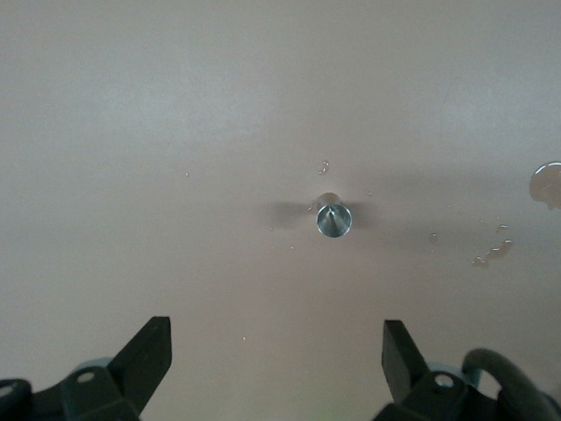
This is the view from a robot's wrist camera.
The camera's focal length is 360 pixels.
Measured at the fingertips, my distance to the silver jigger @ column 332, row 217 is 36 cm.
